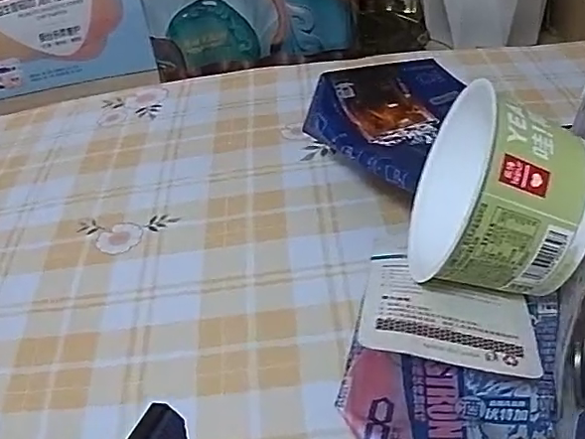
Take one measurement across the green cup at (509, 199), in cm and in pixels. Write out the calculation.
Actual size ~ 7.0 cm
Endpoints: (483, 287), (535, 114)
Size in the image = sqrt((535 - 483)**2 + (287 - 114)**2) = 181 px
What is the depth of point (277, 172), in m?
0.399
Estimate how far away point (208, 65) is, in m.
0.546
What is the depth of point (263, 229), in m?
0.355
